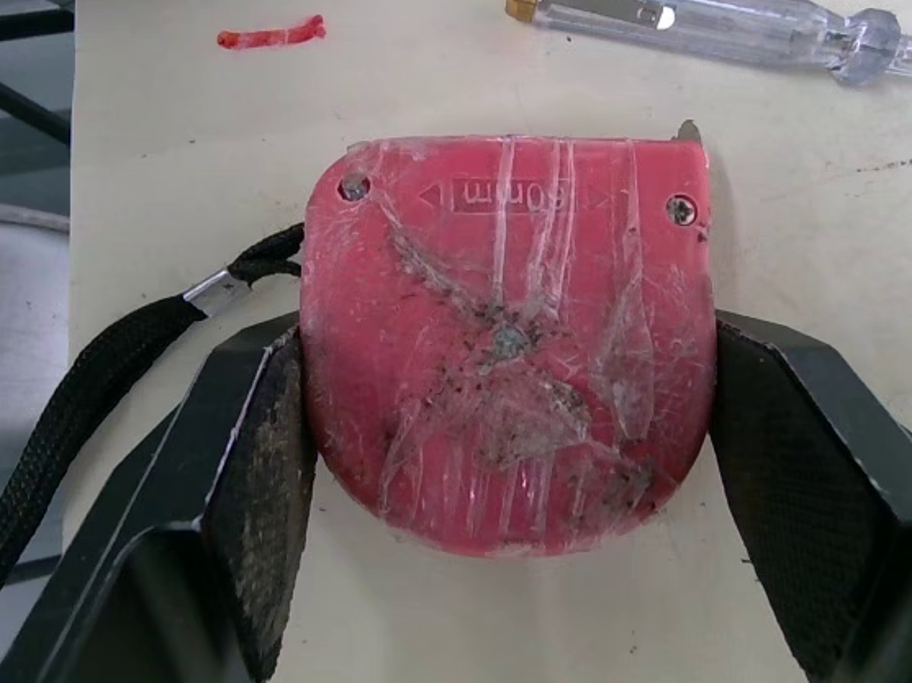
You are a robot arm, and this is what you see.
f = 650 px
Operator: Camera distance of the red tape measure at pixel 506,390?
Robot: It's roughly 3.3 inches from the lens.
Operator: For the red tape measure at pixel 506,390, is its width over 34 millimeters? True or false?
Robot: True
